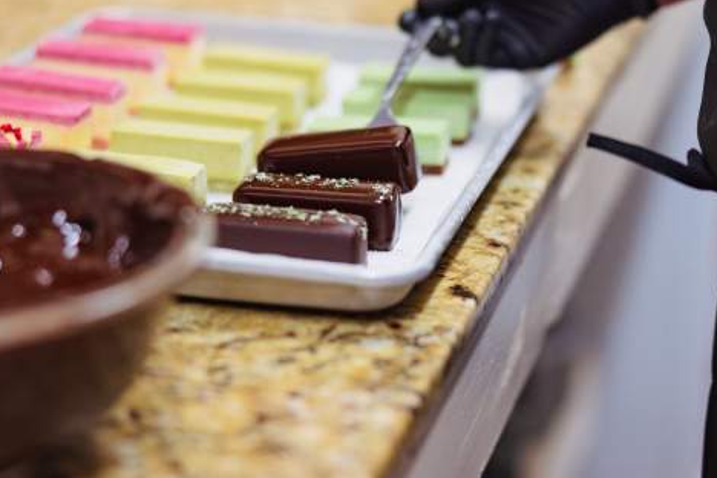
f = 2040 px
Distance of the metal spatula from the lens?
1.28 meters.
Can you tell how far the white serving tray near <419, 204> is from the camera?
1.16 meters.
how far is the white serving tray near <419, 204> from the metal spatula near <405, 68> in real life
0.15 meters.
